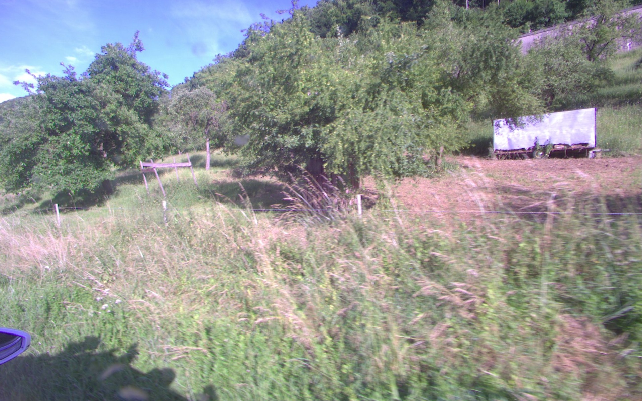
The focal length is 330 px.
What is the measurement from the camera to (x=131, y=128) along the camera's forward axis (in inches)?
719

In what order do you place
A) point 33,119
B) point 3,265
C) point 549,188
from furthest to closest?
1. point 33,119
2. point 549,188
3. point 3,265

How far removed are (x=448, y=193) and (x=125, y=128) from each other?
17028 millimetres

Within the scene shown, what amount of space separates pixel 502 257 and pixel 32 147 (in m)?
18.9

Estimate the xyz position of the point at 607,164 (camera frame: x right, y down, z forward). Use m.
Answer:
(13.38, -1.88, 15.36)

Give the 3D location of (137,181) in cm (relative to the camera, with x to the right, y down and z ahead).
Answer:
(-1152, -153, 2054)

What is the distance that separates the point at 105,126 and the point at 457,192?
16.7 meters

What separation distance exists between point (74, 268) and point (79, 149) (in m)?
12.3

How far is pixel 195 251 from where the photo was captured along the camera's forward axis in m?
5.93

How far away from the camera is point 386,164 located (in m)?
6.90

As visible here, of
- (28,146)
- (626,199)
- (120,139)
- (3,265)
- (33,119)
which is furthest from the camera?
(120,139)

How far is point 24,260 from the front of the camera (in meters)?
6.66

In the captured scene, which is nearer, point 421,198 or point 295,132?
point 295,132

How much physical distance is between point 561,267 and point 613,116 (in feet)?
87.0

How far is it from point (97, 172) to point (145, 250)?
548 inches

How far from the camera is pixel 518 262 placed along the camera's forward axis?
3.56m

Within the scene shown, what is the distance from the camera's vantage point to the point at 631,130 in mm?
19971

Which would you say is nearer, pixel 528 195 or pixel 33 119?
pixel 528 195

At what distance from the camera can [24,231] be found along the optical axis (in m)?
8.48

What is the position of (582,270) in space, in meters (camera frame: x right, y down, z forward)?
(2.80, 0.66, 3.52)

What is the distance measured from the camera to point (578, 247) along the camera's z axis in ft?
11.4

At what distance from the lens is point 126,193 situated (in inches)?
722

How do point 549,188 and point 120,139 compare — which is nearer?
point 549,188
